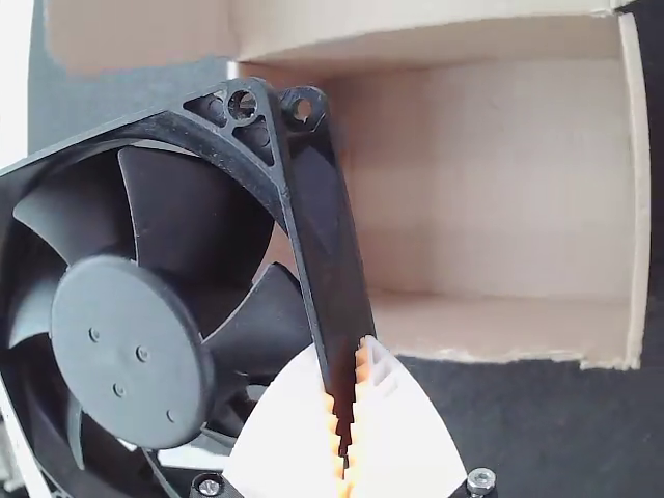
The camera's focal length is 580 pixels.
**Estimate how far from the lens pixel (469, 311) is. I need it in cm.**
26.8 centimetres.

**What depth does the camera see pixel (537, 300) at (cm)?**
27.0 centimetres.

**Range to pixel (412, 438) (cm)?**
11.7 centimetres.

